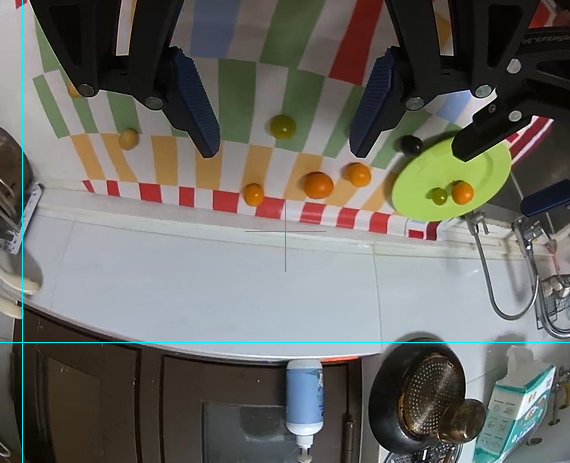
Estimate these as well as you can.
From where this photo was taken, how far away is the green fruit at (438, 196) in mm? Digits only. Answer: 353
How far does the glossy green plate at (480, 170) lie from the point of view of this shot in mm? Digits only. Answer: 312
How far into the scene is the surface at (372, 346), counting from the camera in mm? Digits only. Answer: 379
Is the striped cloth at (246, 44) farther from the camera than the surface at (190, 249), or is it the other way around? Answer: surface at (190, 249)
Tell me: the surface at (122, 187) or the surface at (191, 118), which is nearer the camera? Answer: surface at (191, 118)
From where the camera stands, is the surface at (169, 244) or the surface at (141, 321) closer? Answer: surface at (141, 321)
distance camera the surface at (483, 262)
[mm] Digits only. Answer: 391
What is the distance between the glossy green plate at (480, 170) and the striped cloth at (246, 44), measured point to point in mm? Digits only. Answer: 385
